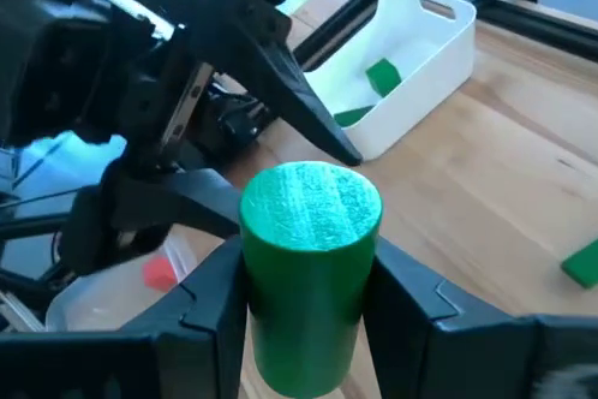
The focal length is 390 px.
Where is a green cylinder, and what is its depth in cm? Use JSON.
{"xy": [309, 272], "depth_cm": 7.4}
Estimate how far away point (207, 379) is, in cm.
6.2
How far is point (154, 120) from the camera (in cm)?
16.9
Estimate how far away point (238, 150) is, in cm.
57.9
